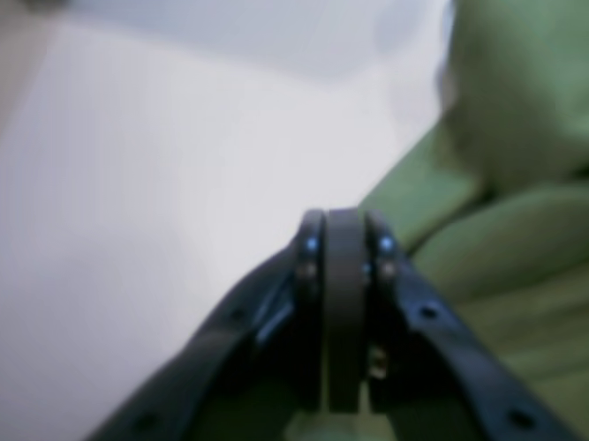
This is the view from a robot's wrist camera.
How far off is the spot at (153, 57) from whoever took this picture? 241 mm
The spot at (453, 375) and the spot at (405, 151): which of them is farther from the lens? the spot at (405, 151)
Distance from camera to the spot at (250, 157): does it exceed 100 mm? yes
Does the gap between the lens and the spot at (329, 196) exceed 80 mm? yes
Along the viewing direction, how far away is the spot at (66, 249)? 217 mm
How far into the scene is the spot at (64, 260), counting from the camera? 215 mm
